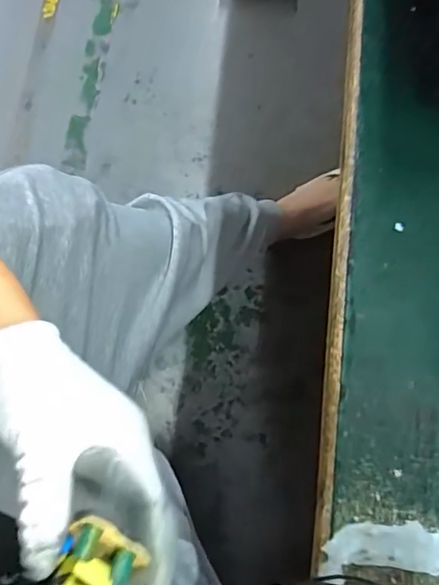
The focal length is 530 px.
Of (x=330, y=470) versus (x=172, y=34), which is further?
(x=172, y=34)

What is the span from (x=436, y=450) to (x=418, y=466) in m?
0.01

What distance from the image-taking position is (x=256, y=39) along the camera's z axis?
1157 millimetres

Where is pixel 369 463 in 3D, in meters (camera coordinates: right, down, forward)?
(0.071, 0.082, 0.268)

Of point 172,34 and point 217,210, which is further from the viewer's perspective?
point 172,34

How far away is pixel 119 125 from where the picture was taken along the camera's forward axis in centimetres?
104.7

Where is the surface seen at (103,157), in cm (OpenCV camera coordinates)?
(-23.4, -27.0, 102.8)

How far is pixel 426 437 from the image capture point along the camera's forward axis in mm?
276

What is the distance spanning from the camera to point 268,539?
0.91m

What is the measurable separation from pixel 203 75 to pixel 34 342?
3.300 ft

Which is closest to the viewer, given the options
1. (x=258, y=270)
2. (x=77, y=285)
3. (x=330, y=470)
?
(x=330, y=470)

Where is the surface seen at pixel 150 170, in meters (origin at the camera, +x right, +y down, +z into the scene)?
(-0.140, -0.246, 1.043)

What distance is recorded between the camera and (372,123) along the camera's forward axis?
30.5 cm

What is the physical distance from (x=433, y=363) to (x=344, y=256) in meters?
0.07

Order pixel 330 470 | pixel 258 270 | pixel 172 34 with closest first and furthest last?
1. pixel 330 470
2. pixel 258 270
3. pixel 172 34

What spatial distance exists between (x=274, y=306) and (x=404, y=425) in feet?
2.42

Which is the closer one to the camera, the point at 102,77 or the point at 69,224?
the point at 69,224

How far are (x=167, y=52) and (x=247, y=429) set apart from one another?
2.664ft

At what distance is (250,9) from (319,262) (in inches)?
23.59

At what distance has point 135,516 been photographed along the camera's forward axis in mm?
232

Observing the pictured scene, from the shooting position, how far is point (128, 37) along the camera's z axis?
1.14 metres

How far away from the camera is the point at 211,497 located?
0.93 metres

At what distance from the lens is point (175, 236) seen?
0.61 metres
